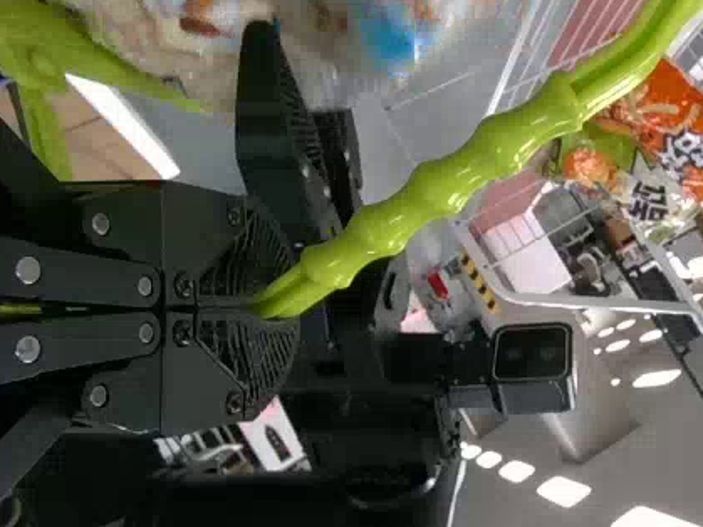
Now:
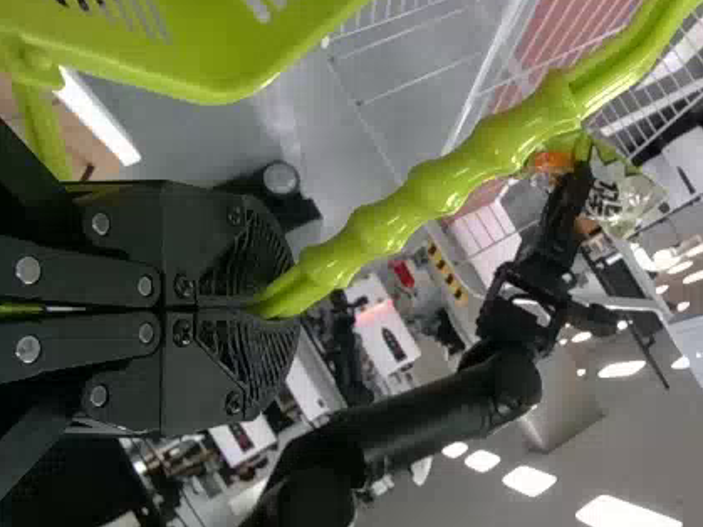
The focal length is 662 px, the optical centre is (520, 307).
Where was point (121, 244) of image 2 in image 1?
on the gripper
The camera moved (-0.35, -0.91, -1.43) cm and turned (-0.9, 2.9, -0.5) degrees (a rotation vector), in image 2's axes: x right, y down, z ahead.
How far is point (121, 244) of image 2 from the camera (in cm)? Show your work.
Same point in image 1: it moves with the camera, so can't triangulate
Depth ≈ 13.8 cm
